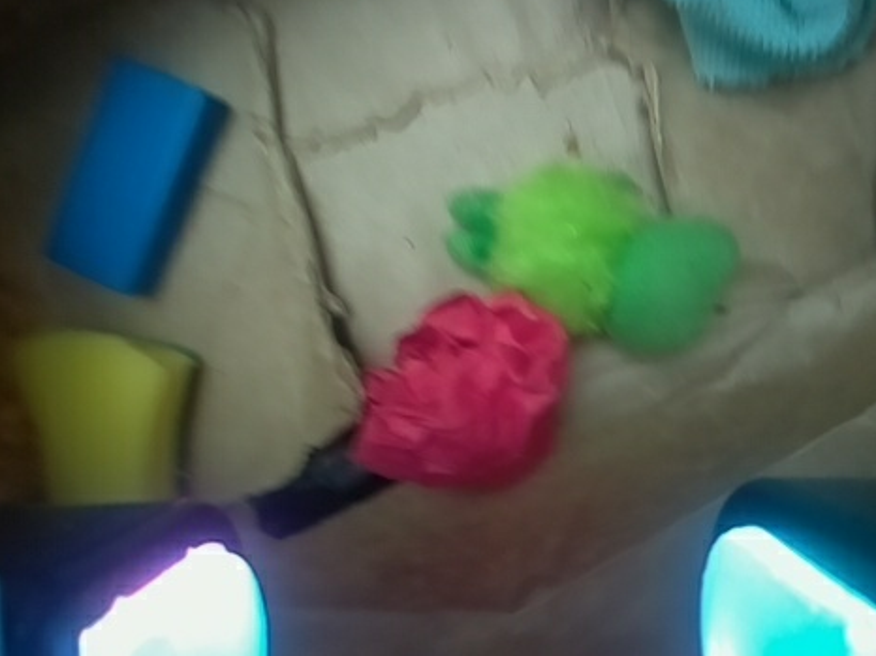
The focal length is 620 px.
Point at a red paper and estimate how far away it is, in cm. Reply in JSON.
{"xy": [465, 408], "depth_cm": 15.1}
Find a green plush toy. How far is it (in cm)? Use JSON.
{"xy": [570, 237], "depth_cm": 15.9}
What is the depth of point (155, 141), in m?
0.175
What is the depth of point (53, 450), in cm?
17.3
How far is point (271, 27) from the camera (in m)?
0.188
